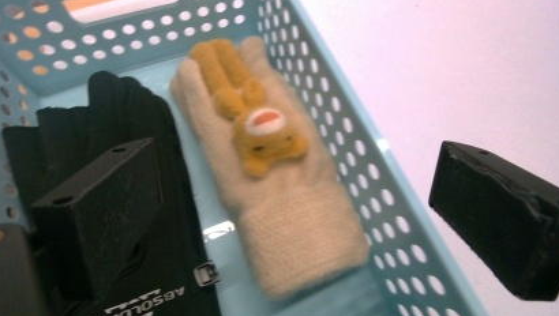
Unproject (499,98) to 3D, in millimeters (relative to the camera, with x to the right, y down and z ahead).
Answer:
(203, -55, 273)

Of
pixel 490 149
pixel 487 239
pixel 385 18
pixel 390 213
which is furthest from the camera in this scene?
pixel 385 18

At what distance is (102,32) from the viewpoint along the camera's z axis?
224mm

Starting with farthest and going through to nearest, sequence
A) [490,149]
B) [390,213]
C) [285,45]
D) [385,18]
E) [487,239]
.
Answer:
[385,18] > [490,149] > [285,45] > [390,213] > [487,239]

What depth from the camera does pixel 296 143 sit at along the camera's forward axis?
180 mm

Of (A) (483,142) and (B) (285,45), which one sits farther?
(A) (483,142)

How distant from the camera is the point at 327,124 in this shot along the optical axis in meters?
0.19

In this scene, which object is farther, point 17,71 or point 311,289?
point 17,71

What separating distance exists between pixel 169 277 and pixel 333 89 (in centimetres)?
14.8

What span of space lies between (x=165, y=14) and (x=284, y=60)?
101 mm

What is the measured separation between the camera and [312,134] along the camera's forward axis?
7.82 inches

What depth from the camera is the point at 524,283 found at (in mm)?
64

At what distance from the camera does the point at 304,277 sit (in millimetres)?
160

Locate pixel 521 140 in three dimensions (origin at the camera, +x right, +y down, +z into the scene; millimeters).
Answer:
(209, -15, 256)

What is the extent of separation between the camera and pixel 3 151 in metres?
0.18

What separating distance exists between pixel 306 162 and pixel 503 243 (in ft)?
0.40

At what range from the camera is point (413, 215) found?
0.14 meters

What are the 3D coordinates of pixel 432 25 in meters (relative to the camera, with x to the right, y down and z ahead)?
(0.158, -0.138, 0.306)

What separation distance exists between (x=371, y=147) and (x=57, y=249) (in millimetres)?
136

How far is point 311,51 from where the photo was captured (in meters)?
0.18

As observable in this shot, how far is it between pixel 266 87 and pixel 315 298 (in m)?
0.15

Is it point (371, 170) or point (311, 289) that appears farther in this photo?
point (311, 289)

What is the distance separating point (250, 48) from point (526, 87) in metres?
0.26
